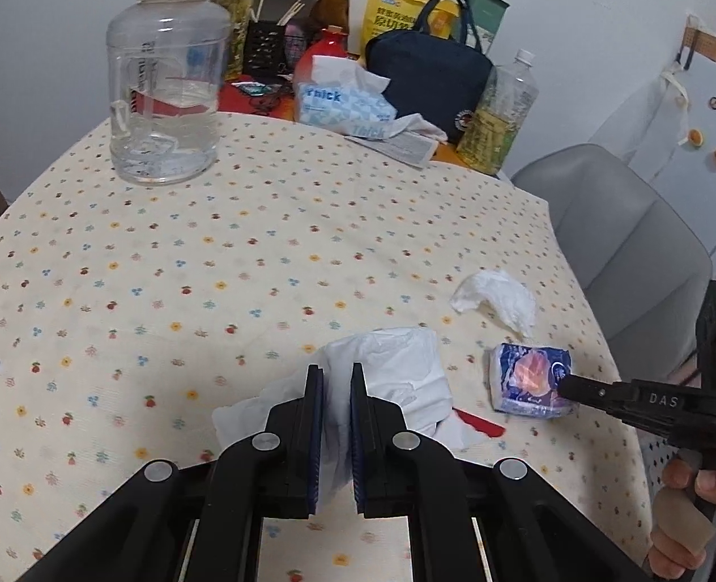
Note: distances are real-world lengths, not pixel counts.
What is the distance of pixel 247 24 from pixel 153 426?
70.3 cm

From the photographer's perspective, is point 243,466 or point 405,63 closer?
point 243,466

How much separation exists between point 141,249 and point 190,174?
10.9cm

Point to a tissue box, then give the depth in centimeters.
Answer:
[344,100], 43.9 centimeters

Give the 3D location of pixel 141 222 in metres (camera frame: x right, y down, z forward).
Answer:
(-0.183, -0.058, 0.251)

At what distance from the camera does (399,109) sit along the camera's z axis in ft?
1.764

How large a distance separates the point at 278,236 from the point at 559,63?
100.9 centimetres

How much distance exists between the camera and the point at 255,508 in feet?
0.184

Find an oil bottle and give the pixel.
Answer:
(499,116)

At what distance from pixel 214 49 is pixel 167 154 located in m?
0.110

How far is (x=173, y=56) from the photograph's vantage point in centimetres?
21.4

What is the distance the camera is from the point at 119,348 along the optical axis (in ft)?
0.585

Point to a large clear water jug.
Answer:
(164, 76)

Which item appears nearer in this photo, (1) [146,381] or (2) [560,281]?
(1) [146,381]

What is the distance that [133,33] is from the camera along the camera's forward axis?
18.0 centimetres

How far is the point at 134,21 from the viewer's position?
17.5 cm

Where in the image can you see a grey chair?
(621,241)

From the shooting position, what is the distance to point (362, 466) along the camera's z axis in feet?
0.235

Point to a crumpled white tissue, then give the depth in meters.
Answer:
[388,371], 0.132 meters

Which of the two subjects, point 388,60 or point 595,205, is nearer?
point 388,60

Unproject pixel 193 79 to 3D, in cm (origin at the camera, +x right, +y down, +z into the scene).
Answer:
(-14.4, -19.1, 24.5)

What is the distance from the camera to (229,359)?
20.2cm

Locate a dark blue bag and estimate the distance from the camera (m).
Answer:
[428,76], 0.501 m
